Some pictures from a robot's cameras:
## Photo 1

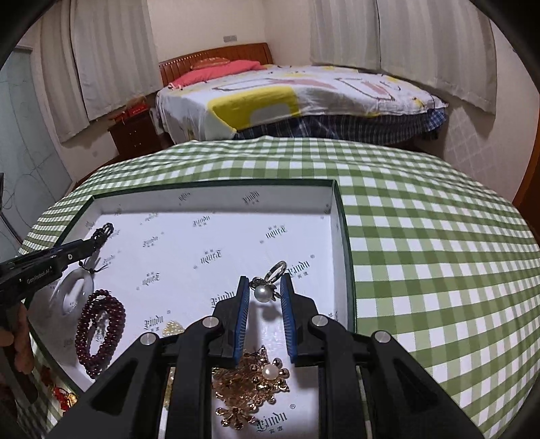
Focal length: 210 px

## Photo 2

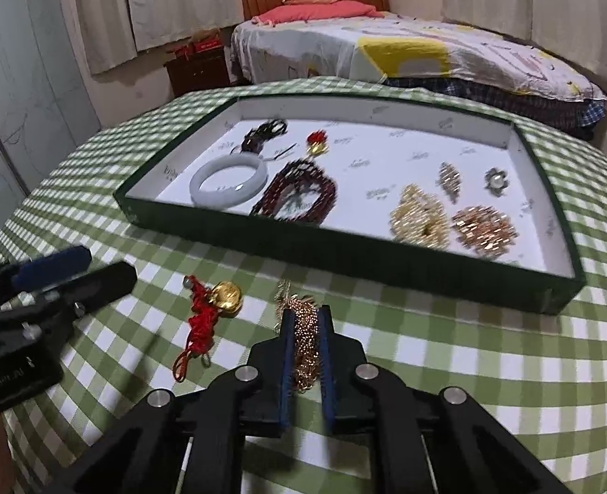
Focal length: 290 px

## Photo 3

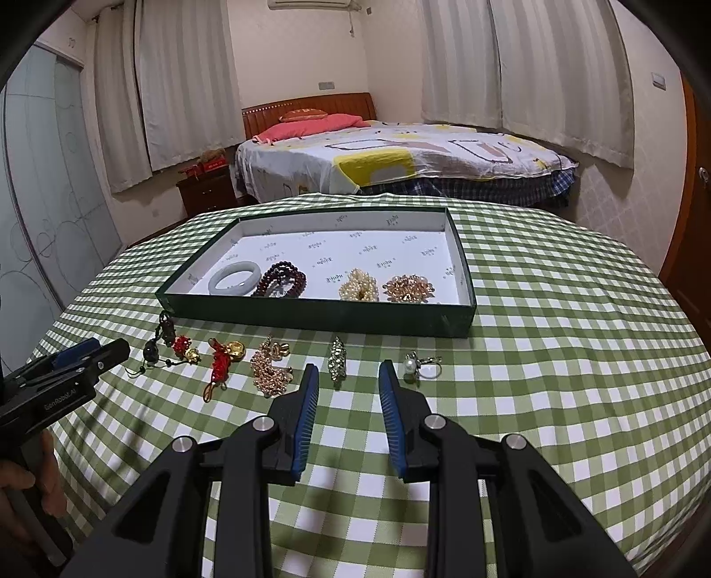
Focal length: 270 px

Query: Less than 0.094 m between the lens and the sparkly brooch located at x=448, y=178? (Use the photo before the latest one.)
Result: No
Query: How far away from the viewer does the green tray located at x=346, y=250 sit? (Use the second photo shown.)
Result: 0.141 m
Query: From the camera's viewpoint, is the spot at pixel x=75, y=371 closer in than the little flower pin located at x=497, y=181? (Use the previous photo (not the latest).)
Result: Yes
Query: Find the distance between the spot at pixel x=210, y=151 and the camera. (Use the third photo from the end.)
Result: 0.351 m
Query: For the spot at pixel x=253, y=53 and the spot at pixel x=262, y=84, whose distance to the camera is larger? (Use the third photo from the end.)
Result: The spot at pixel x=253, y=53
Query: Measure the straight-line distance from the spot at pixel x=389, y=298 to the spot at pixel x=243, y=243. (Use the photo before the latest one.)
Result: 0.091 m
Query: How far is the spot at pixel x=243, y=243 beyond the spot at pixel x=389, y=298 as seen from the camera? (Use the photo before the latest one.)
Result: 0.025 m
